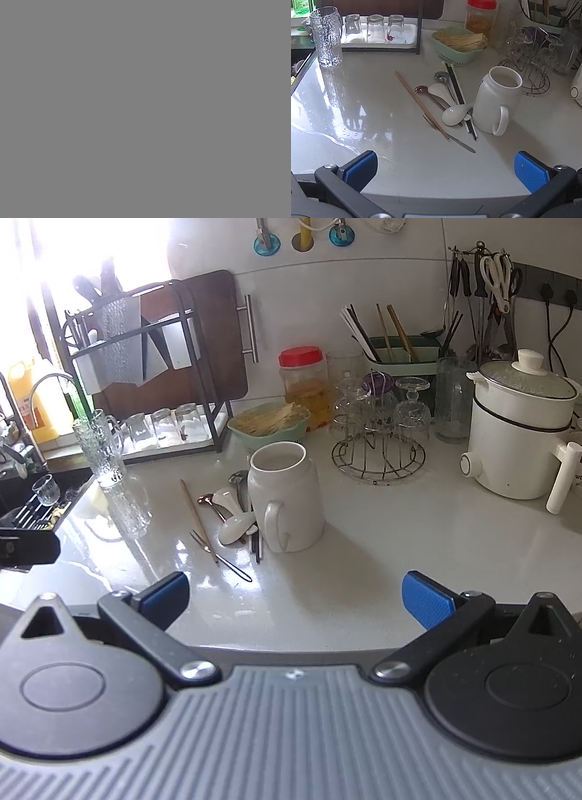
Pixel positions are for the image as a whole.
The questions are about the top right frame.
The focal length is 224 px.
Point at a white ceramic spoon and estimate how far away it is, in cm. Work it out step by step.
Location: (454, 114)
Edge pixels: (443, 123), (468, 104)
Span in the image = sqrt((468 - 443)**2 + (123 - 104)**2) = 31 px
Real span ~ 7.6 cm
Distance from the camera = focal length * real span / span in the image = 224 * 7.6 / 31 = 54.9 cm
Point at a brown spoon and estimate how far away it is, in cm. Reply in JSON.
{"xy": [422, 90], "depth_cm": 56.6}
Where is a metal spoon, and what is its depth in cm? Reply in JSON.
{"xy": [442, 77], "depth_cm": 60.7}
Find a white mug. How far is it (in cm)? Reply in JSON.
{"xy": [496, 100], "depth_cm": 42.8}
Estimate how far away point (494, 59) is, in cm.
70.9
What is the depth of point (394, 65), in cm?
62.3
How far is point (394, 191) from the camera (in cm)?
37.6
